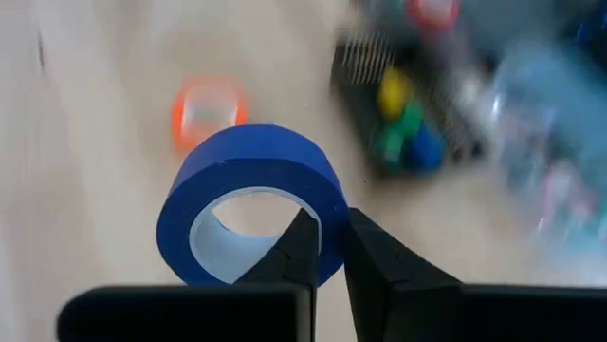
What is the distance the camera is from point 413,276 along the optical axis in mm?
62

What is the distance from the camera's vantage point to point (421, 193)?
293 mm

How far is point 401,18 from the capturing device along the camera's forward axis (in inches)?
13.94

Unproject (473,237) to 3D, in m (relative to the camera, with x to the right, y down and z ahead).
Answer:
(0.161, 0.064, 0.288)

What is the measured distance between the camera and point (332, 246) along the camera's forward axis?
9.7cm

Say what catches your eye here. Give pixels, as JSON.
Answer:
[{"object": "purple-blue tape", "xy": [248, 190]}]

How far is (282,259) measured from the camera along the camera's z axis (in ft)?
0.223

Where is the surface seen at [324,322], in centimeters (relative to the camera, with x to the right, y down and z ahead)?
(1.6, 11.0, 22.1)

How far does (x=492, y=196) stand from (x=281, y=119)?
231 mm

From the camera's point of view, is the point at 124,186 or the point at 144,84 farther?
the point at 144,84

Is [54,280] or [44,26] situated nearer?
[54,280]

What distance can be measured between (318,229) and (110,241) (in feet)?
0.588

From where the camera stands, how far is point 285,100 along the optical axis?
0.296 metres

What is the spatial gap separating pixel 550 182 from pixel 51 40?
19.99 inches

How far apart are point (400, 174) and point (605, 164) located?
0.839 ft

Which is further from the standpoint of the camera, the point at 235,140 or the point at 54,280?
the point at 54,280

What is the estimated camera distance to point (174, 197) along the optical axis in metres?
0.090

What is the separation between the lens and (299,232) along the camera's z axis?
0.084 meters
